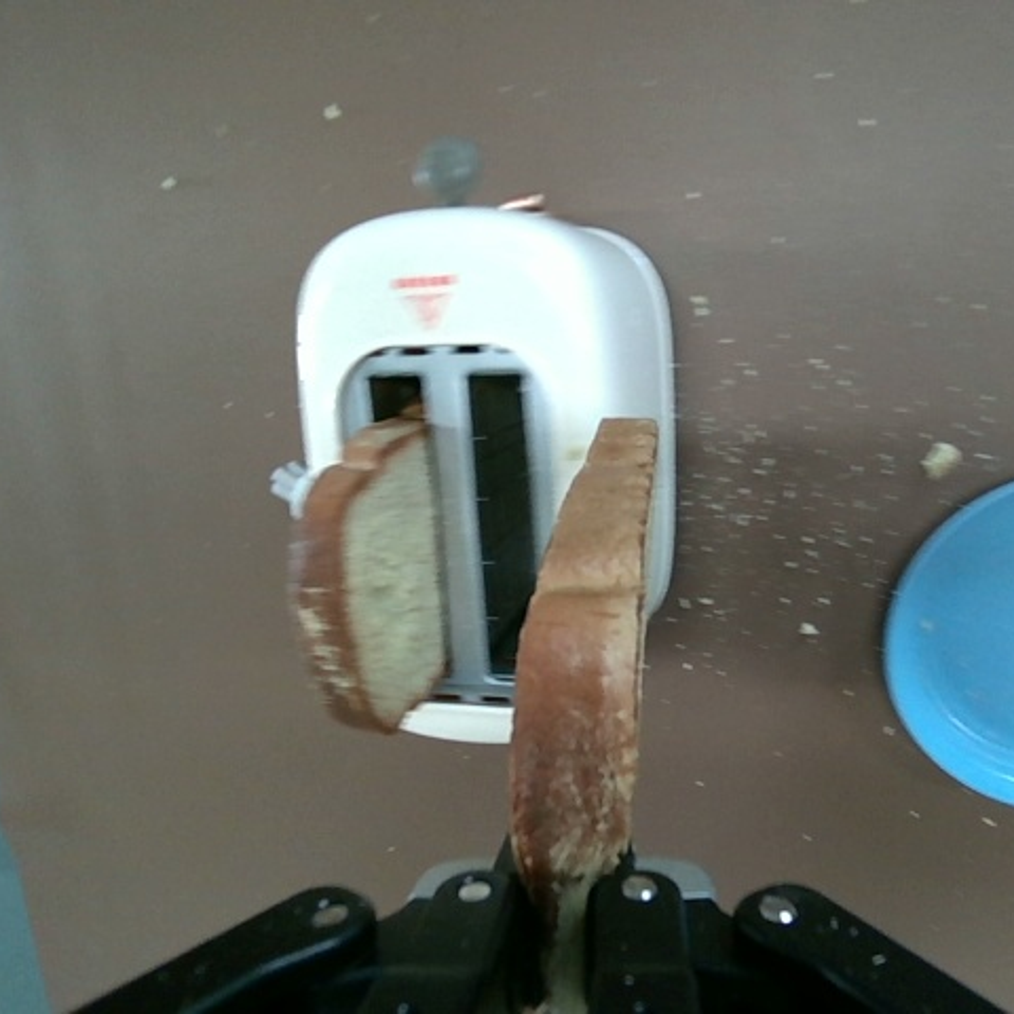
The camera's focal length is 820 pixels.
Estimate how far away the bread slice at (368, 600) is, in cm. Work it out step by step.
Physical span ≈ 10.7 cm
Endpoints: (356, 433), (378, 730)
Span in pixels = sqrt((378 - 356)^2 + (730 - 433)^2) = 298 px
Distance = focal length * physical span / span in pixels = 820 * 10.7 / 298 = 29.4 cm
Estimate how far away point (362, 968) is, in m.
0.107
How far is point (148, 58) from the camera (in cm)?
46.5
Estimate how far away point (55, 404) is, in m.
0.533
